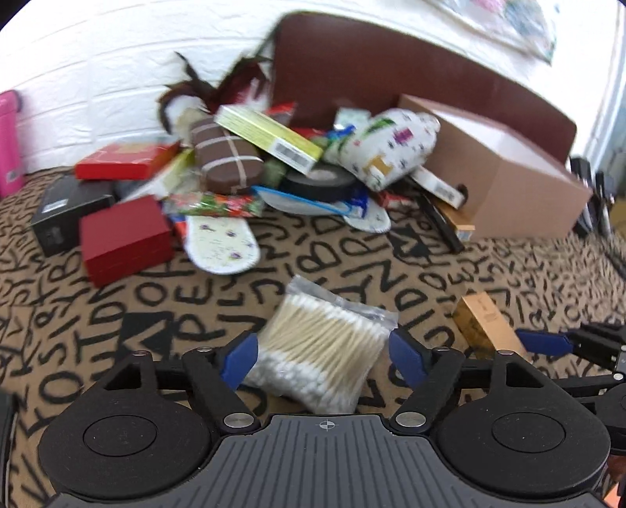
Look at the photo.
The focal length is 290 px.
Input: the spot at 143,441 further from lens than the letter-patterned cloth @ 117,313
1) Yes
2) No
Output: 2
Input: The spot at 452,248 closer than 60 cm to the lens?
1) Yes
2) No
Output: 1
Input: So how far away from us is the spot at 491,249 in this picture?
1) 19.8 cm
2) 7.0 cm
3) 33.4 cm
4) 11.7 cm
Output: 3
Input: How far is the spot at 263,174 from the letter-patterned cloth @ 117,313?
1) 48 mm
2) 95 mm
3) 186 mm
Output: 3
